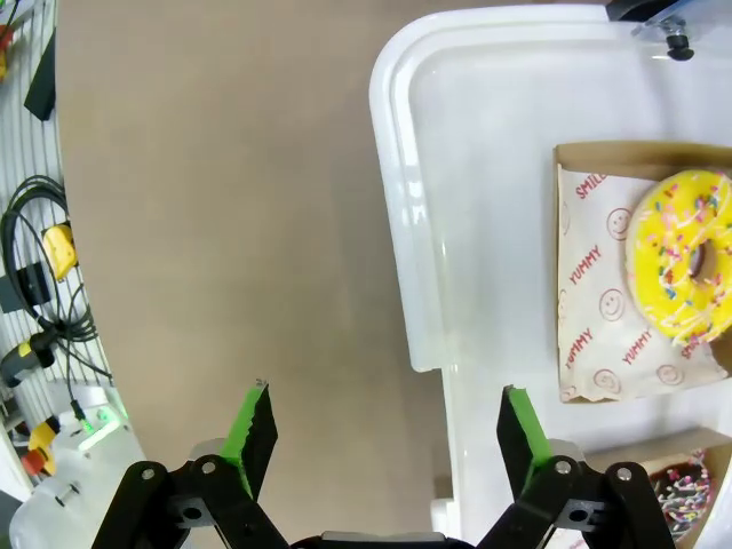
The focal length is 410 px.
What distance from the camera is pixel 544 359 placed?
222 mm

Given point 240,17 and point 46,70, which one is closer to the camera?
point 240,17

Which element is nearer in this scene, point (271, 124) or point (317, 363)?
point (271, 124)

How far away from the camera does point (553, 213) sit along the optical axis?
201 millimetres

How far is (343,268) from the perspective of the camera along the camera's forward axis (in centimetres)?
23.6

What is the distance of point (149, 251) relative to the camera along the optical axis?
0.847ft

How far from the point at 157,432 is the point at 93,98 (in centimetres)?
27.0

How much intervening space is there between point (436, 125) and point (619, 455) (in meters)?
0.231

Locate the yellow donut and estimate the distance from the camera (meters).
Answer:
(685, 268), 0.165 meters

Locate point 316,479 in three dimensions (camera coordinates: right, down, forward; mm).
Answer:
(-37, 144, 282)

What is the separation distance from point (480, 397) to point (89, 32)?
1.253 ft

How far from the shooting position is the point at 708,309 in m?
0.166

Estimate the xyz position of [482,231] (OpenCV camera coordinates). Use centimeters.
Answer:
(6.0, -2.7, 21.0)

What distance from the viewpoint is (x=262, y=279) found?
0.248 meters

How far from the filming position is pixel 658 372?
196mm

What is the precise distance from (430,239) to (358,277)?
5.4cm

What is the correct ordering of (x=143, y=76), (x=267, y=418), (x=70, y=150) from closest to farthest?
(x=267, y=418) → (x=143, y=76) → (x=70, y=150)

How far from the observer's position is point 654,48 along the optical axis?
0.516ft
